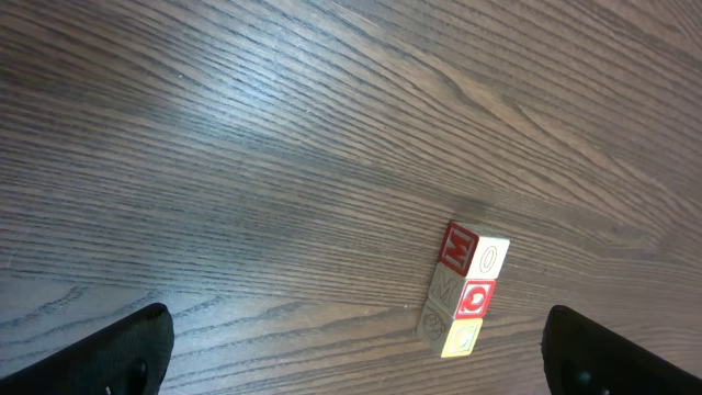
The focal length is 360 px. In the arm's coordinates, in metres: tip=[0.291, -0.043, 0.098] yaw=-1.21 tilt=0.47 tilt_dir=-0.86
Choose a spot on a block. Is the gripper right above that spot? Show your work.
Block: pixel (474, 247)
Going straight down, the gripper lands at: (260, 205)
Gap right in the image ≈ 0.129 m
Gap up in the image ≈ -0.039 m
Image right, in the arm's axes = (cos(yaw), sin(yaw)) = (cos(-1.21), sin(-1.21)) = (0.353, -0.936)
Image up, in the arm's axes = (-sin(yaw), cos(yaw)) = (0.936, 0.353)
Move = gap right × image right + gap up × image up = 0.129 × (0.353, -0.936) + (-0.039) × (0.936, 0.353) = (0.009, -0.135) m
Goal = tip + move = (0.291, -0.043) + (0.009, -0.135) = (0.300, -0.178) m
Distance to move = √(0.009² + (-0.135)²) = 0.135 m
Lined up (within 0.02 m)? 0.135 ≥ 0.02, so no
